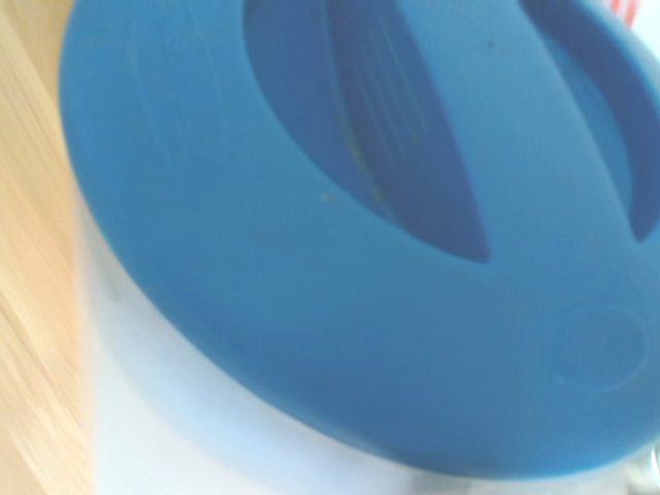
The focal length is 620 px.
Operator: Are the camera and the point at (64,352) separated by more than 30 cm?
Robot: Yes
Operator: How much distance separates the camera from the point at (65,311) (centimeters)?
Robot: 51.9 cm
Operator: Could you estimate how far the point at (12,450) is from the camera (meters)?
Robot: 0.506 m
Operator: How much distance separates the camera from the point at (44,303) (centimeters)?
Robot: 51.2 cm
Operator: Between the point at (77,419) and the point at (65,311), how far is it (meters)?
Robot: 0.090 m
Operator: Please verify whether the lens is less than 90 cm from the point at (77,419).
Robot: Yes
